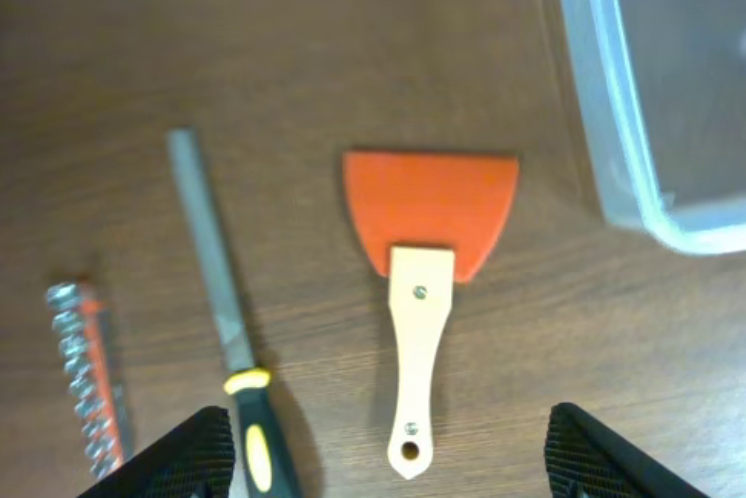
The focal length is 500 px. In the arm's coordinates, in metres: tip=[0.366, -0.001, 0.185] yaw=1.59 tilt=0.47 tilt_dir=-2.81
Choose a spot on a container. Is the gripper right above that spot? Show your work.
Container: at (726, 66)
Spot straight below the gripper: (442, 315)
Offset right in the image ≈ 0.148 m
Offset up in the image ≈ 0.133 m
Image right, in the arm's axes = (cos(yaw), sin(yaw)) = (cos(1.59), sin(1.59)) = (-0.019, 1.000)
Image up, in the arm's axes = (-sin(yaw), cos(yaw)) = (-1.000, -0.019)
Move = offset right * image right + offset up * image up = 0.148 * (-0.019, 1.000) + 0.133 * (-1.000, -0.019) = (-0.136, 0.145) m
Target = tip + move = (0.366, -0.001) + (-0.136, 0.145) = (0.230, 0.144) m
Length of the move = sqrt((-0.136)^2 + 0.145^2) = 0.199 m
Lined up (within 0.02 m)? 0.199 >= 0.02, so no
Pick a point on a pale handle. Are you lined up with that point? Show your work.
Pale handle: at (419, 275)
Spot straight below the gripper: (442, 315)
Offset right in the image ≈ -0.013 m
Offset up in the image ≈ 0.021 m
Image right, in the arm's axes = (cos(yaw), sin(yaw)) = (cos(1.59), sin(1.59)) = (-0.019, 1.000)
Image up, in the arm's axes = (-sin(yaw), cos(yaw)) = (-1.000, -0.019)
Move = offset right * image right + offset up * image up = -0.013 * (-0.019, 1.000) + 0.021 * (-1.000, -0.019) = (-0.021, -0.013) m
Target = tip + move = (0.366, -0.001) + (-0.021, -0.013) = (0.345, -0.014) m
Length of the move = sqrt((-0.021)^2 + (-0.013)^2) = 0.025 m
Lined up (within 0.02 m)? 0.025 >= 0.02, so no
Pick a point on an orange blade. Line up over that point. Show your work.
Orange blade: at (427, 199)
Spot straight below the gripper: (442, 315)
Offset right in the image ≈ -0.010 m
Offset up in the image ≈ 0.064 m
Image right, in the arm's axes = (cos(yaw), sin(yaw)) = (cos(1.59), sin(1.59)) = (-0.019, 1.000)
Image up, in the arm's axes = (-sin(yaw), cos(yaw)) = (-1.000, -0.019)
Move = offset right * image right + offset up * image up = -0.010 * (-0.019, 1.000) + 0.064 * (-1.000, -0.019) = (-0.064, -0.011) m
Target = tip + move = (0.366, -0.001) + (-0.064, -0.011) = (0.302, -0.012) m
Length of the move = sqrt((-0.064)^2 + (-0.011)^2) = 0.065 m
Lined up before the move (within 0.02 m)? 0.065 >= 0.02, so no
